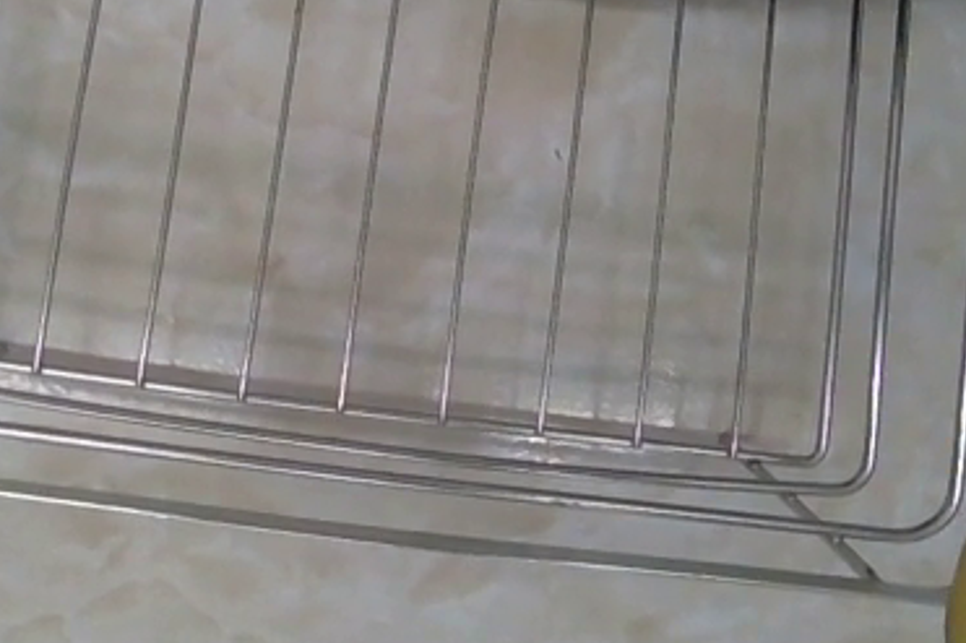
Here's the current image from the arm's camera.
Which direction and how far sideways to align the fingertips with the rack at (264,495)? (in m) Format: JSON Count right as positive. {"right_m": -0.057}
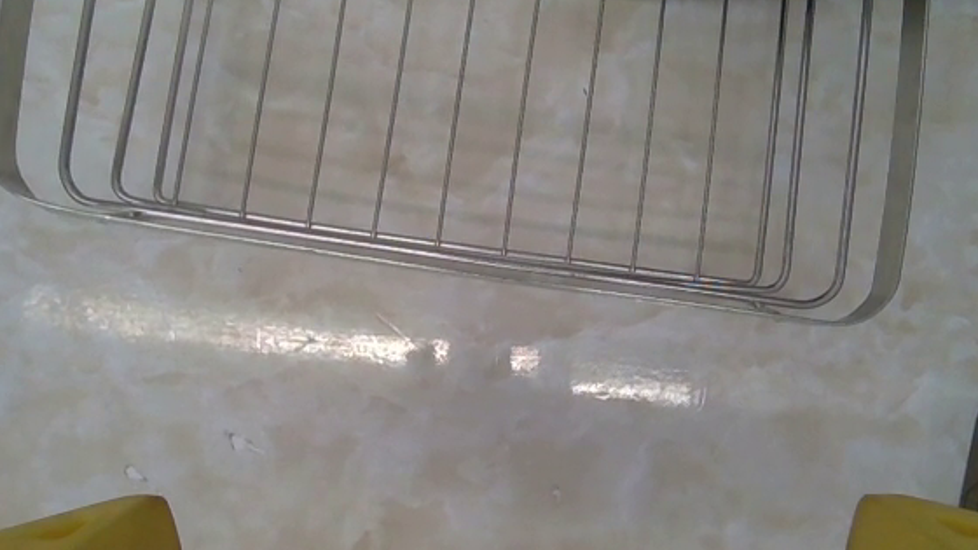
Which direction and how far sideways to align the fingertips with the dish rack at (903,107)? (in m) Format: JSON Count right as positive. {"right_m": 0.145}
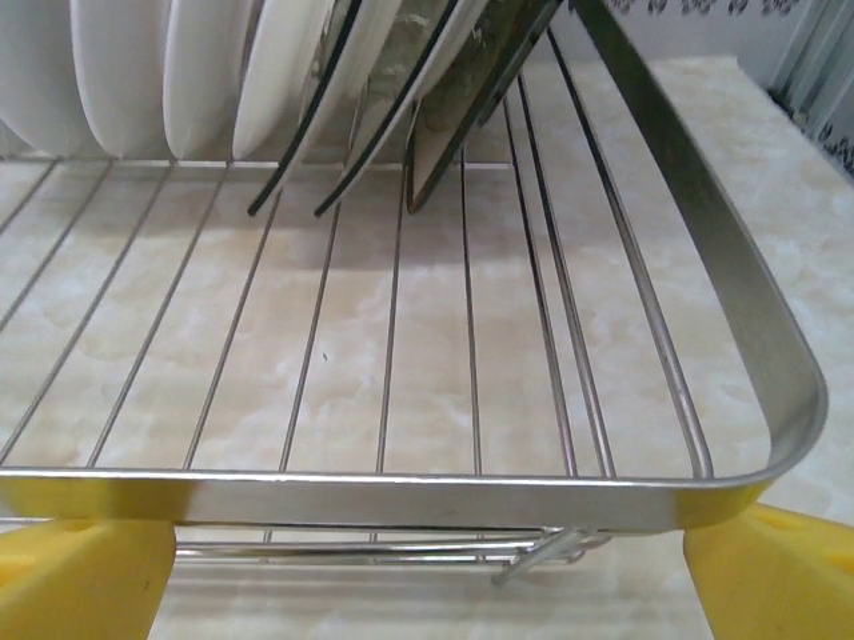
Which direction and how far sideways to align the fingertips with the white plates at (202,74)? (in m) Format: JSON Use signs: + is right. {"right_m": -0.091}
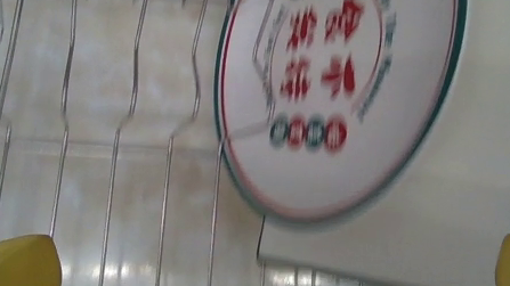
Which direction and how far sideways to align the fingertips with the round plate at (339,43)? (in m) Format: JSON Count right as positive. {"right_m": 0.031}
